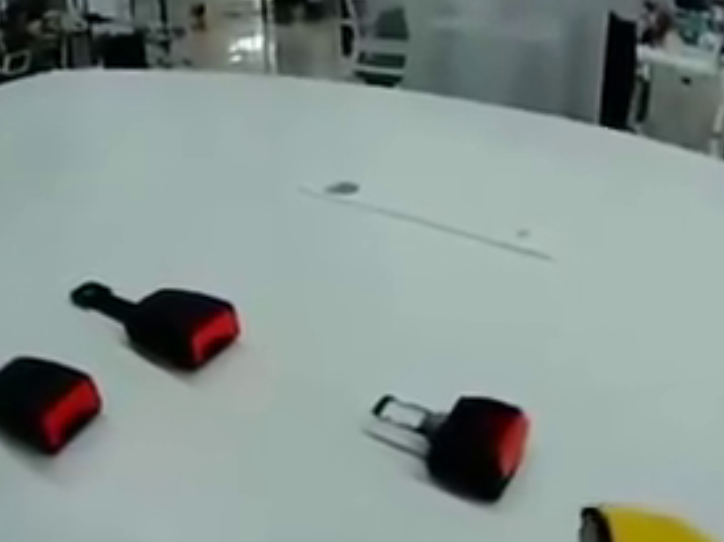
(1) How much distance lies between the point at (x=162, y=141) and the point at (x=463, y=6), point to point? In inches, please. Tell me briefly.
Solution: The estimated distance from the point at (x=463, y=6) to the point at (x=162, y=141) is 28.6 inches.
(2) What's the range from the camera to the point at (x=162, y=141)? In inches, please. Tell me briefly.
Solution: The distance between the lens and the point at (x=162, y=141) is 32.0 inches.
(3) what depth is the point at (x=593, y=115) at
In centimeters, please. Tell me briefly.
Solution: Seen from the camera, the point at (x=593, y=115) lies at a depth of 102.2 centimeters.
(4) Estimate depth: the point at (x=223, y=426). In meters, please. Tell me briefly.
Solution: Looking through the camera, the point at (x=223, y=426) is about 0.306 meters away.
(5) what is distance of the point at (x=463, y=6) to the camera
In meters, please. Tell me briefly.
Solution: The point at (x=463, y=6) sits 1.118 meters from the camera.
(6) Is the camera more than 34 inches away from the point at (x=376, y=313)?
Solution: No
